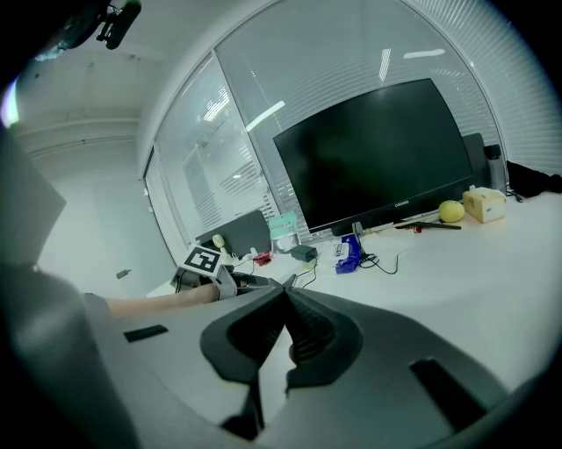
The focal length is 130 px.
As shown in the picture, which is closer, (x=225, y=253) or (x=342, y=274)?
(x=342, y=274)

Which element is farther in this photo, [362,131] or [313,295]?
[362,131]

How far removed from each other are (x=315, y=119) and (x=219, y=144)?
0.68m

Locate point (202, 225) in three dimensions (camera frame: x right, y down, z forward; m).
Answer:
(-0.699, 0.022, 1.054)

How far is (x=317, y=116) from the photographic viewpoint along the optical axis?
33.6cm

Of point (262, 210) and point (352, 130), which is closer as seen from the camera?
point (352, 130)

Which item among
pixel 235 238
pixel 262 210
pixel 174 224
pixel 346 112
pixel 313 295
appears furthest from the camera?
pixel 174 224

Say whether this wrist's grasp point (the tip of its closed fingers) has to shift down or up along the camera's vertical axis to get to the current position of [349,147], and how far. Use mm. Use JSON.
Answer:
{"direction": "up", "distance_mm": 270}

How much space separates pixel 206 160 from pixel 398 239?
1.14m

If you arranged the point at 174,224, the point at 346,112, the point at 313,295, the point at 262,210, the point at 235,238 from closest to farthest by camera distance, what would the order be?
the point at 313,295 < the point at 346,112 < the point at 262,210 < the point at 235,238 < the point at 174,224

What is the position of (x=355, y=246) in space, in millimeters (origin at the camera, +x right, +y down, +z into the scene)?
(223, 73, 376)

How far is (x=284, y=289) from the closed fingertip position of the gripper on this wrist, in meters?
0.01

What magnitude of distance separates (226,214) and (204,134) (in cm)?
61.6

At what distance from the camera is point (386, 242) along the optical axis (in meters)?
0.33

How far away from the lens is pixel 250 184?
710 mm

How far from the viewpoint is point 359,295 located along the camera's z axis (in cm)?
23.4

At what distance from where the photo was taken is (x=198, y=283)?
8.30 inches

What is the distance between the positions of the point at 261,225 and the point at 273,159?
1.133 feet

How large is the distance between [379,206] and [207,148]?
3.430ft

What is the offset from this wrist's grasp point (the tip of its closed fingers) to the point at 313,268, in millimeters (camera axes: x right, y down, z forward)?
(103, 88, 287)

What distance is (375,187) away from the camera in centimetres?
32.9

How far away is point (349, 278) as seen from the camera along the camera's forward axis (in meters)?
0.29

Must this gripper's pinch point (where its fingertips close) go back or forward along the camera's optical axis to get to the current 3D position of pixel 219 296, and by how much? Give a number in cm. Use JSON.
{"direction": "forward", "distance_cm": 7.3}

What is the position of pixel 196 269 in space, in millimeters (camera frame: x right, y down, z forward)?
(-137, 74, 182)

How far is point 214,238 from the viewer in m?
0.82

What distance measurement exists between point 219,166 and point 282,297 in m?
0.92

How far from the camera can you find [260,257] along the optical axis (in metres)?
0.67
